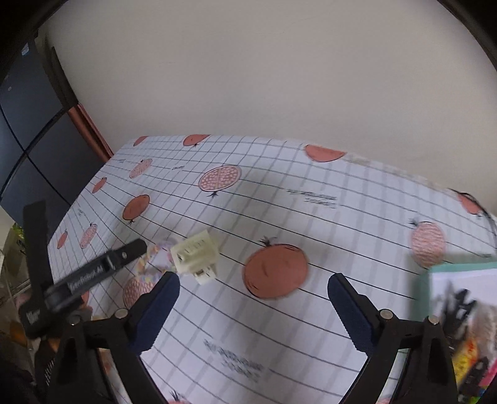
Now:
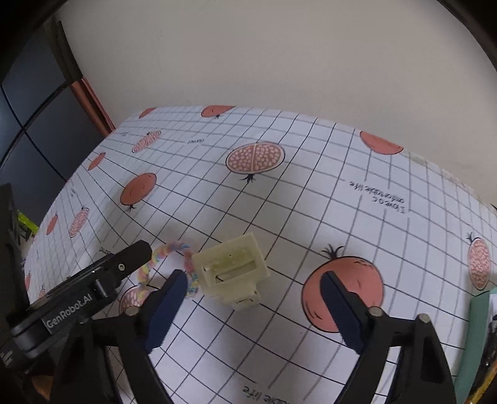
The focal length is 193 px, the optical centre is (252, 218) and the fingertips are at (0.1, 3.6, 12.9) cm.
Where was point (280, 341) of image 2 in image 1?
[229, 306]
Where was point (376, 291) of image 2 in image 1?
[301, 269]
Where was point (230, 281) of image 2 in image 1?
[194, 264]
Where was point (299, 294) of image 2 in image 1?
[242, 271]
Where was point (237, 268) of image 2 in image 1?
[199, 255]
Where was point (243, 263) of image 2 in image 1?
[202, 252]
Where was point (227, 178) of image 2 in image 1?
[199, 195]
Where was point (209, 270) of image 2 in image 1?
[180, 255]
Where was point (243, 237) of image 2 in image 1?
[201, 233]
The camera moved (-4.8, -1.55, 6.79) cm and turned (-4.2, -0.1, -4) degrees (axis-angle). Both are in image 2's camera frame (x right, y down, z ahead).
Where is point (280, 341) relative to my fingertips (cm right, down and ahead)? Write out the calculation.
In image 1: (229, 306)
Lens distortion: too large to triangulate
Estimated depth ≈ 11.4 cm
Right of the camera ≈ 2.0 cm
Down from the camera ≈ 8.7 cm
Offset = (right, down, depth) − fingertips = (2.0, 8.7, 11.4) − (0.1, 3.6, 12.9) = (1.9, 5.1, -1.5) cm
Would closing now pinch that exact spot? no
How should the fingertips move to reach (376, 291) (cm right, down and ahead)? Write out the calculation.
In image 1: (301, 269)
Lens distortion: too large to triangulate
Estimated depth ≈ 11.7 cm
Right of the camera ≈ 9.5 cm
Down from the camera ≈ 5.7 cm
Offset = (right, down, depth) − fingertips = (9.5, 5.7, 11.7) − (0.1, 3.6, 12.9) = (9.4, 2.1, -1.2) cm
Would closing now pinch that exact spot? no
